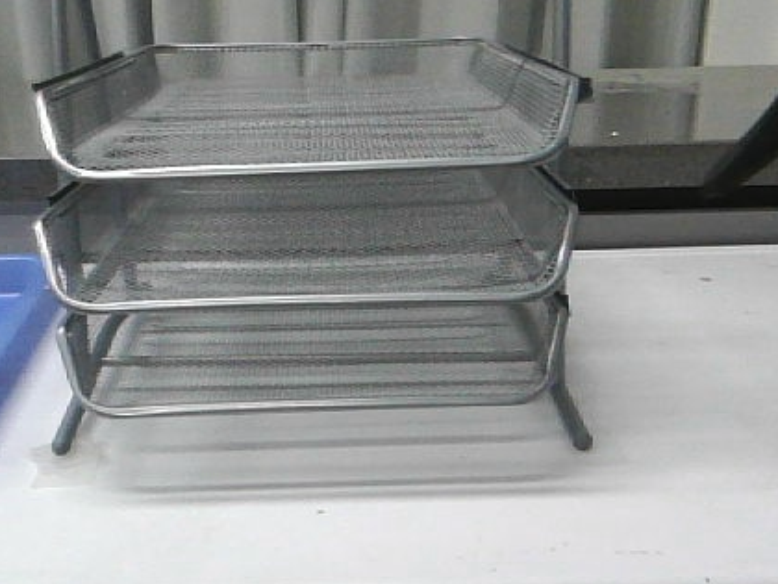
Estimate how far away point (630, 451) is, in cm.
49.8
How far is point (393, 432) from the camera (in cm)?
52.4
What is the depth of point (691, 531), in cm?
42.8
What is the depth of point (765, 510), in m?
0.439
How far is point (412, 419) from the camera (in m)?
0.536
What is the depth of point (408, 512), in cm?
44.6
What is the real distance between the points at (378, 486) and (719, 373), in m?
0.260
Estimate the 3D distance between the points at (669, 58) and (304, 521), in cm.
120.4
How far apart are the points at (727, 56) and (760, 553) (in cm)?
116.5
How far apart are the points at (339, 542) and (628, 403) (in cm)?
22.2
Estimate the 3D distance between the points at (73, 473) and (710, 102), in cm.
122.9
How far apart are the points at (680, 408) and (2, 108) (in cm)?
126.0
